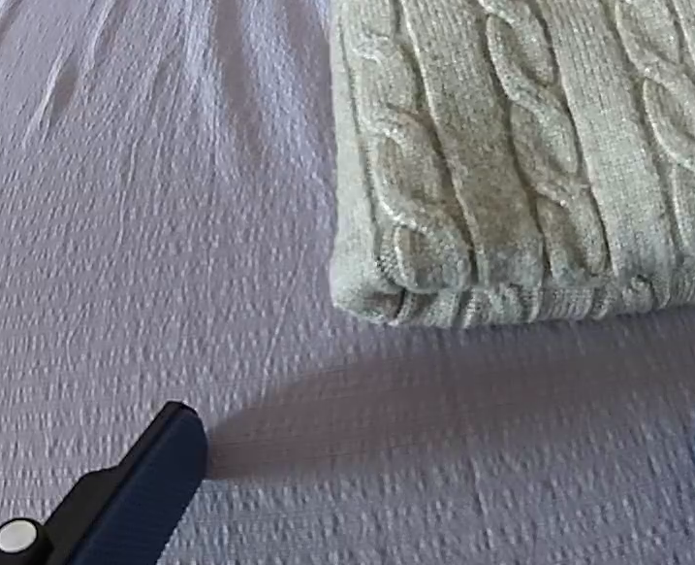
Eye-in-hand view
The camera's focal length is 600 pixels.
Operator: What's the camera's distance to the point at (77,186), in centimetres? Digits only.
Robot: 16.2
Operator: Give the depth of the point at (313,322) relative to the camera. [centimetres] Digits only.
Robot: 12.8
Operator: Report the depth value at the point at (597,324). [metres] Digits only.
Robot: 0.118
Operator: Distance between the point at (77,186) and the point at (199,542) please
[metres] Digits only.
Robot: 0.107
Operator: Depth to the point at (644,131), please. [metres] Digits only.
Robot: 0.097
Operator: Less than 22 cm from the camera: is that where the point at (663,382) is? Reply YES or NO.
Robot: YES
